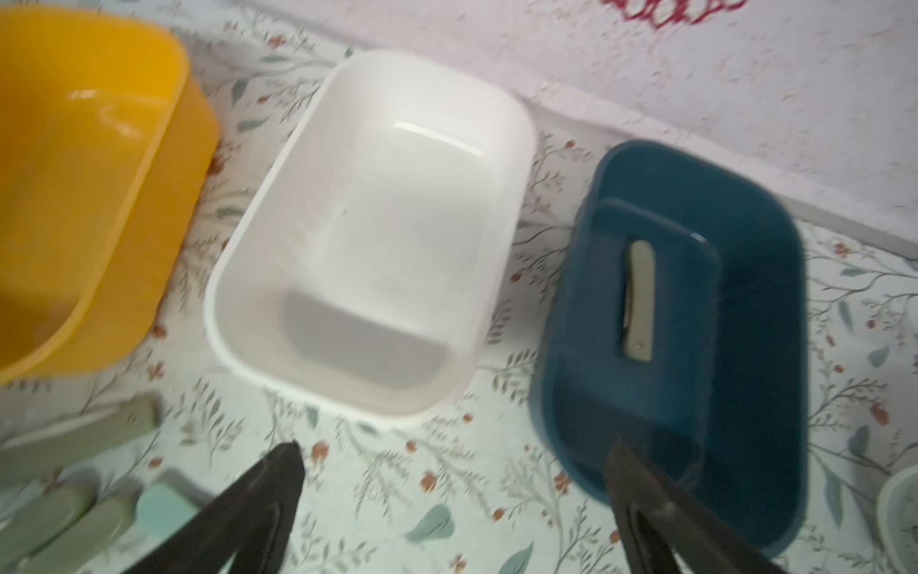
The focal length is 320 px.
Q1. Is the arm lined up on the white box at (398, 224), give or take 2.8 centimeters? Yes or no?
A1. no

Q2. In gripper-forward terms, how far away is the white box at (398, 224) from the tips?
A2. 0.208 meters or so.

